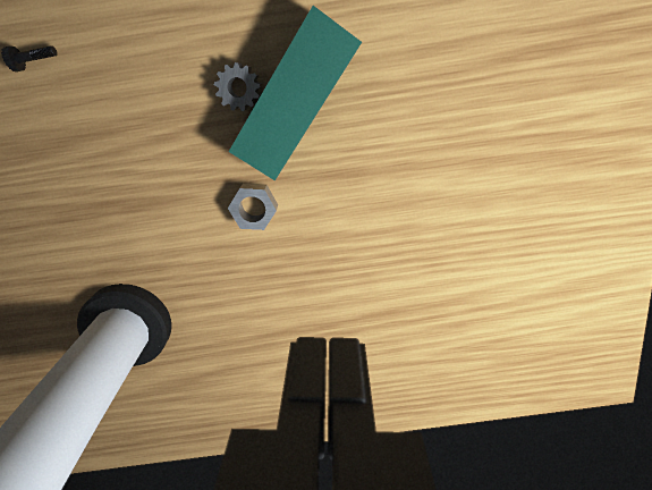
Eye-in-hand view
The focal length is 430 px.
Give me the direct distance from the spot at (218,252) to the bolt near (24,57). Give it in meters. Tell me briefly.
Around 0.225 metres, point to point.

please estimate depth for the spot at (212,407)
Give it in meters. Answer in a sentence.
The depth is 0.504 metres.

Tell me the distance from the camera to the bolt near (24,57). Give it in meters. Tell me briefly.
Looks like 0.350 metres.

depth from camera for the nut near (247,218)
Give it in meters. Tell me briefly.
Roughly 0.406 metres.

